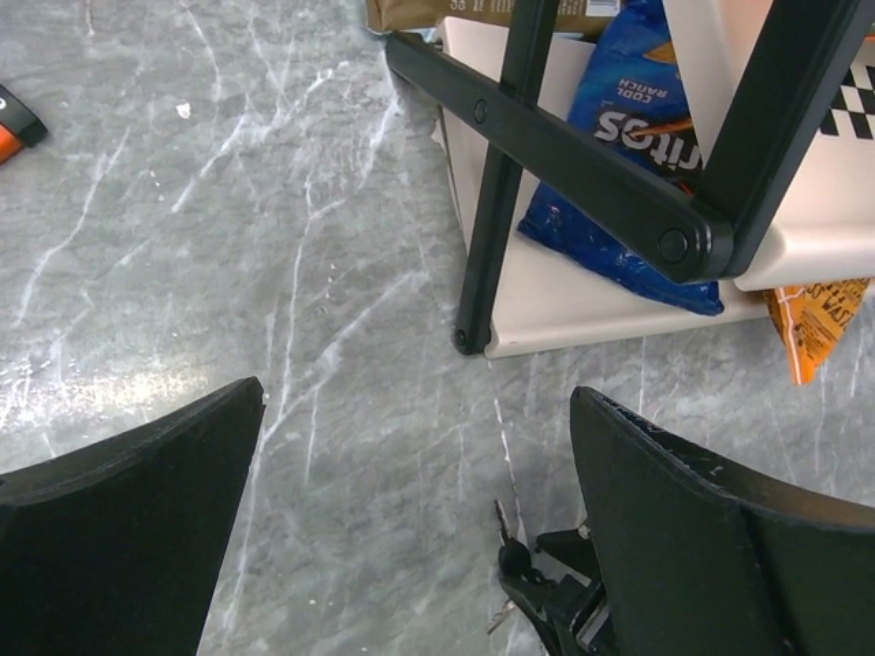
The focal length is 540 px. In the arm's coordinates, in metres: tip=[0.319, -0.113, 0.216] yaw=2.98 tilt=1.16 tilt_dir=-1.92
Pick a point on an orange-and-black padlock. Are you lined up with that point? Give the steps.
Orange-and-black padlock: pixel (22, 130)
Where the gripper would land if lowered straight down: (301, 431)
Error right in the picture: about -0.163 m
Error up in the picture: about 0.153 m
Picture right, in the arm's axes = (cos(yaw), sin(yaw)) = (cos(2.98), sin(2.98)) = (-0.987, 0.161)
Picture up, in the arm's axes = (-sin(yaw), cos(yaw)) = (-0.161, -0.987)
Move = error right * picture right + error up * picture up = -0.163 * (-0.987, 0.161) + 0.153 * (-0.161, -0.987) = (0.136, -0.177) m
Target = tip + move = (0.319, -0.113) + (0.136, -0.177) = (0.455, -0.290) m
Length of the move = sqrt(0.136^2 + (-0.177)^2) = 0.223 m
Lined up (within 0.02 m)? 0.223 >= 0.02, so no
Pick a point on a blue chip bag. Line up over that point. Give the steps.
Blue chip bag: pixel (630, 103)
Where the gripper would land if lowered straight down: (301, 431)
Error right in the picture: about 0.215 m
Error up in the picture: about 0.246 m
Picture right, in the arm's axes = (cos(yaw), sin(yaw)) = (cos(2.98), sin(2.98)) = (-0.987, 0.161)
Picture up, in the arm's axes = (-sin(yaw), cos(yaw)) = (-0.161, -0.987)
Move = error right * picture right + error up * picture up = 0.215 * (-0.987, 0.161) + 0.246 * (-0.161, -0.987) = (-0.252, -0.208) m
Target = tip + move = (0.319, -0.113) + (-0.252, -0.208) = (0.067, -0.321) m
Length of the move = sqrt((-0.252)^2 + (-0.208)^2) = 0.327 m
Lined up to begin with (within 0.02 m)? 0.327 >= 0.02, so no
